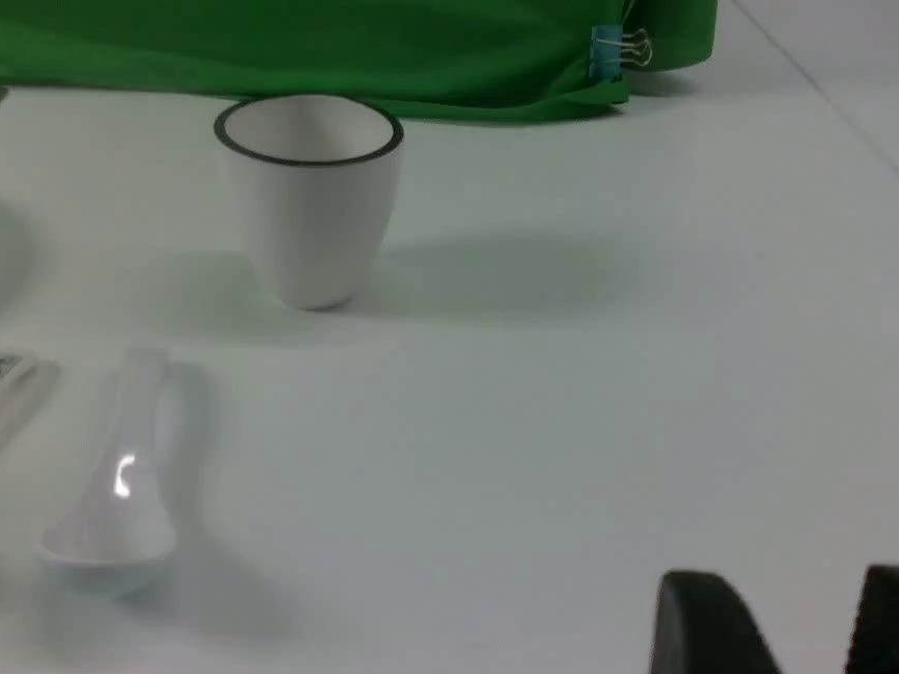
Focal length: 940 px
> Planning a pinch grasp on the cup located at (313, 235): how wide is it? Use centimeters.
About 6.5 cm across.
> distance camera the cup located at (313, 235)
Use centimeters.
The cup located at (313, 235) sits about 38.9 cm away.
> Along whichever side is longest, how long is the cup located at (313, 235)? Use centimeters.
Probably 9.4 cm.
